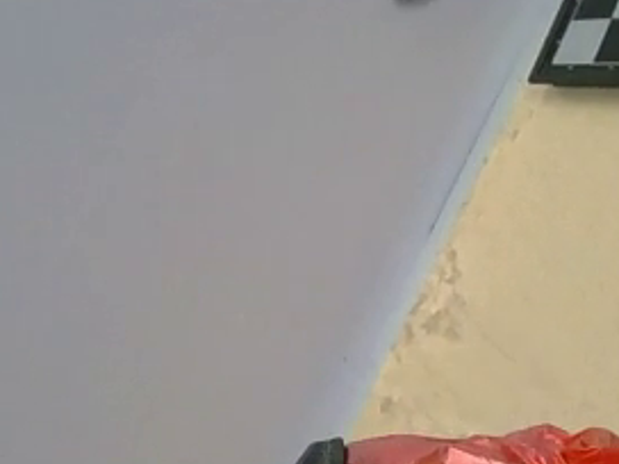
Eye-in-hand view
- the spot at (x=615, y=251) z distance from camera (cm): 54.9
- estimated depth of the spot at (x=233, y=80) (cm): 60.0
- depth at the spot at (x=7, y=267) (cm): 54.6
